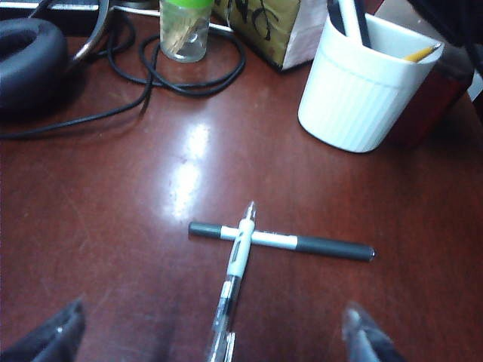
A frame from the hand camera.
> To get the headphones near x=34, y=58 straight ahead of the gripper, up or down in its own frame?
up
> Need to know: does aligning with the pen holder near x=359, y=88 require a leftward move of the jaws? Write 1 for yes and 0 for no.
0
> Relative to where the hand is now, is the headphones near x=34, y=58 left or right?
left
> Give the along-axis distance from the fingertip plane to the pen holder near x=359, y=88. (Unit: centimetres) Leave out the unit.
18.9
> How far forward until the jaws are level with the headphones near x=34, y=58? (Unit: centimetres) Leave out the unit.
17.9
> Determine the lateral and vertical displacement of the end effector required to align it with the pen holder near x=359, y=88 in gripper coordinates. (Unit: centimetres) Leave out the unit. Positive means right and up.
8.8, 3.6
